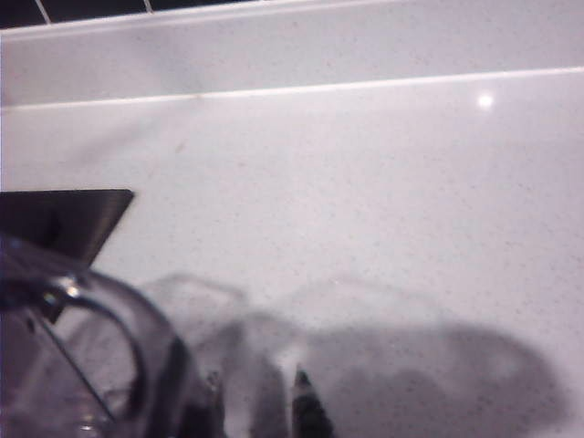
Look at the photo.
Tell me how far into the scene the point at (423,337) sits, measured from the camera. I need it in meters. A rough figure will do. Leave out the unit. 0.14
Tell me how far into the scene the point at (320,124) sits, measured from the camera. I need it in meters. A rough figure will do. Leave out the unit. 0.25
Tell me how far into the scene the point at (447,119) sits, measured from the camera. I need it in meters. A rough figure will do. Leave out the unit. 0.24
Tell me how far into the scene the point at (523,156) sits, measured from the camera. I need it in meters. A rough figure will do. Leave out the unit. 0.20
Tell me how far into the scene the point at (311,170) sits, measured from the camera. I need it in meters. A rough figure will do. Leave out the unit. 0.22
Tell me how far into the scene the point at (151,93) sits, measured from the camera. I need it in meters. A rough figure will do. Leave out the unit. 0.31
